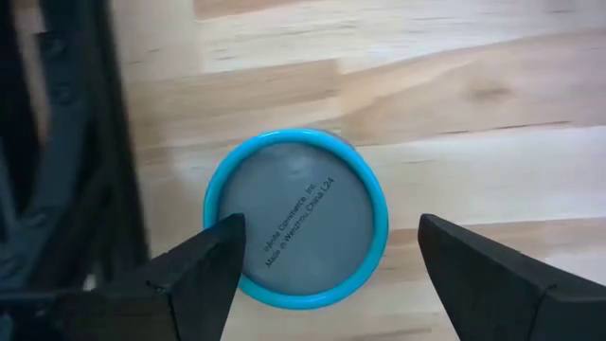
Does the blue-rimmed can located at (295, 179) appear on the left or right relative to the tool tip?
Left.
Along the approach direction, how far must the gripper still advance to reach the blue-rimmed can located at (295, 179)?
0.010 meters.
